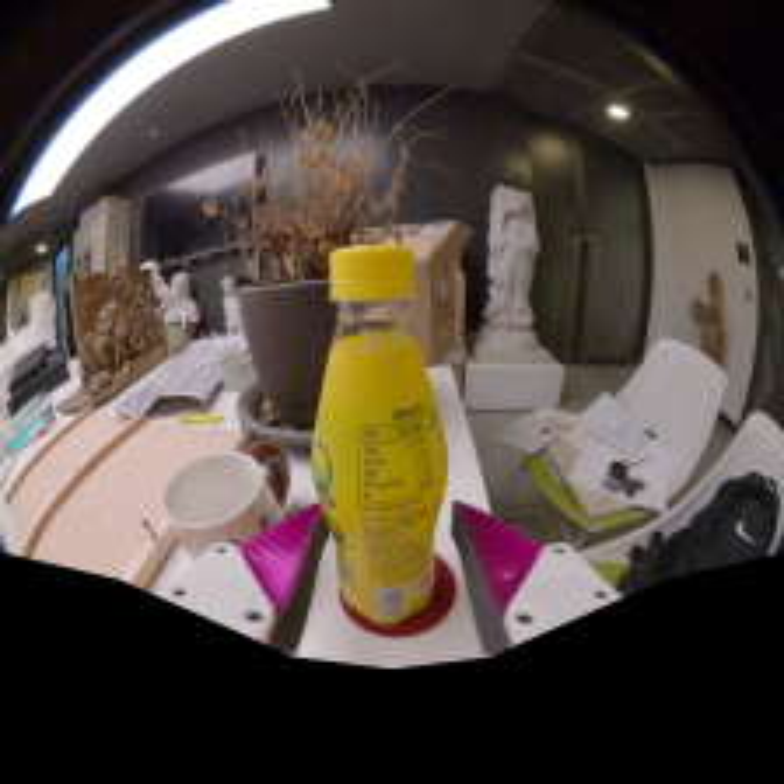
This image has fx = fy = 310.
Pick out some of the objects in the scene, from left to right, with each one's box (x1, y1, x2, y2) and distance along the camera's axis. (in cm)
1. white mug: [164, 444, 290, 560], 22.7 cm
2. white statue: [172, 273, 200, 340], 216.9 cm
3. white statue: [220, 276, 245, 336], 216.4 cm
4. gray plant saucer: [234, 382, 312, 448], 42.6 cm
5. dark gray plant pot: [238, 280, 336, 430], 32.2 cm
6. yellow plastic bottle: [312, 245, 448, 626], 11.1 cm
7. red round coaster: [340, 556, 455, 637], 18.7 cm
8. cardboard box: [402, 220, 472, 364], 62.5 cm
9. white statue: [472, 186, 553, 364], 197.6 cm
10. light wooden board: [546, 438, 630, 518], 76.8 cm

